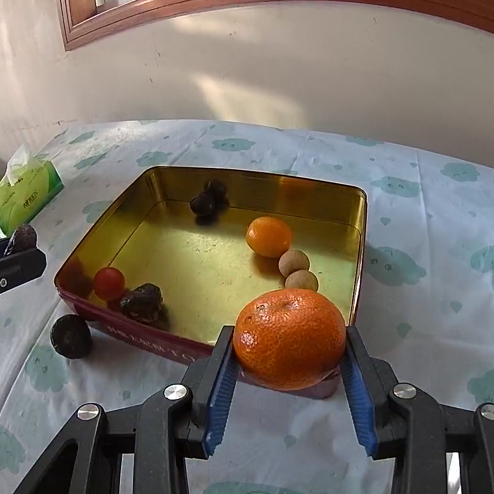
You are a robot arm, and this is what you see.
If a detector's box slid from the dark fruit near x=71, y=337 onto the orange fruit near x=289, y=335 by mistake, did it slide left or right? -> Right.
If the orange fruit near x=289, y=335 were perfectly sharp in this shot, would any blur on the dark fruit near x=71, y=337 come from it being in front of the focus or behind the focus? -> Behind the focus.
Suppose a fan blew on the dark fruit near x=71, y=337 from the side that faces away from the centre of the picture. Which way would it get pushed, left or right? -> Right.
